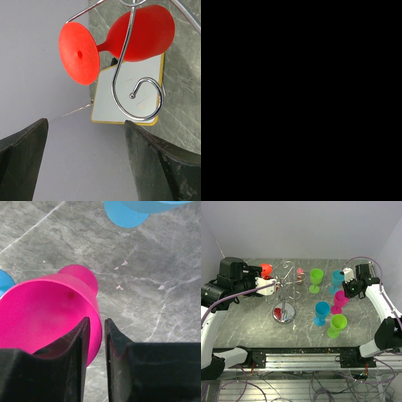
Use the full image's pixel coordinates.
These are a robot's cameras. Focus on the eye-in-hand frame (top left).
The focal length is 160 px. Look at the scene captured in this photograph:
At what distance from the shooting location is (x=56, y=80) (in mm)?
679

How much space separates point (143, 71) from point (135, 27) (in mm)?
254

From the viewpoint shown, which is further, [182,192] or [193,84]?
[193,84]

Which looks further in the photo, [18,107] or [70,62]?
[18,107]

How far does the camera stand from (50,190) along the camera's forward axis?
0.453m

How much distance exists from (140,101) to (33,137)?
37.3 centimetres

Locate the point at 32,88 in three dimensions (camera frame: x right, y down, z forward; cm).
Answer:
(-26.4, -4.8, 62.1)

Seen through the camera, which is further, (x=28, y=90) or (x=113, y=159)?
(x=28, y=90)

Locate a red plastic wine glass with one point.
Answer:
(142, 37)

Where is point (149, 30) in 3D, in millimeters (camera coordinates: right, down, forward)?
(70, -100, 242)

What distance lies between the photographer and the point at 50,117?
2.388 feet

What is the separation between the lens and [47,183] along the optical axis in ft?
1.545

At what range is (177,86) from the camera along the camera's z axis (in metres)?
0.475

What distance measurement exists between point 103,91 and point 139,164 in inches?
20.01

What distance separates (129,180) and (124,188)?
32mm

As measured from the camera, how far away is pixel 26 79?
59.1 centimetres

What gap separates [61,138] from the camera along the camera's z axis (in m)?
0.641

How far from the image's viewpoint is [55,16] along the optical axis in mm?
576
